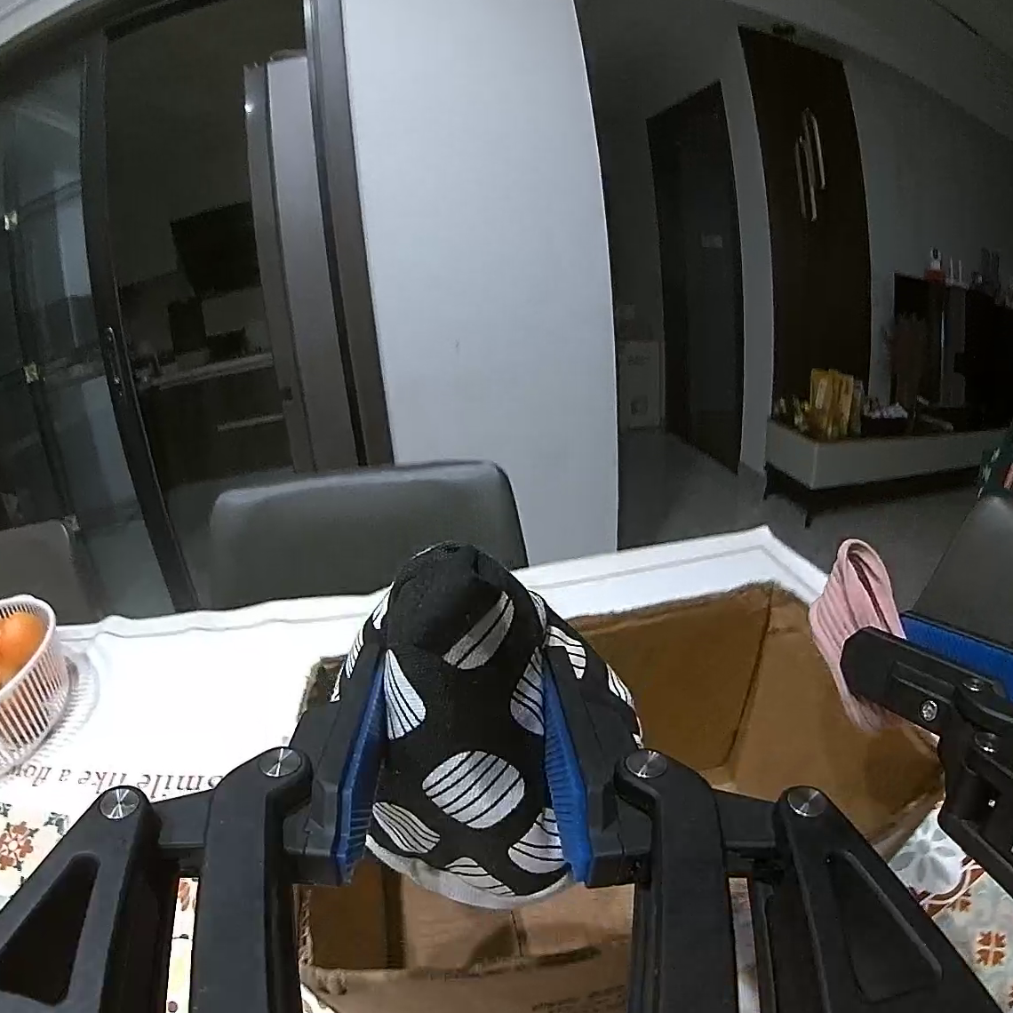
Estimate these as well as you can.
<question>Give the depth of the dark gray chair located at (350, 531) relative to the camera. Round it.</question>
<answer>Approx. 60 centimetres.</answer>
